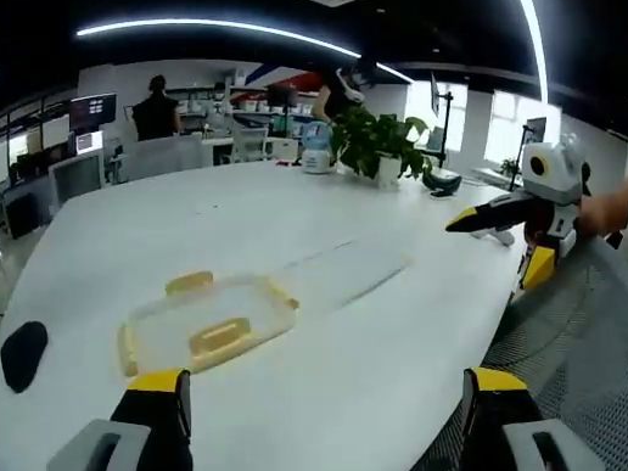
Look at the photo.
Would you say the spot at pixel column 224, row 65 is behind the spot at pixel column 178, row 354, depth-wise, from the camera's view?
Yes
What distance is the spot at pixel column 202, row 189 from the camera at?
740 millimeters
Where along the depth axis is the spot at pixel column 453, row 327, counting from the camera?
259 millimeters
Estimate how far from the lens the spot at pixel column 453, row 198 is.
870 millimeters
Estimate depth: the spot at pixel column 272, row 62.
4725 millimeters
Can you tell how far the spot at pixel column 494, row 88 is from the camera?
3860 millimeters
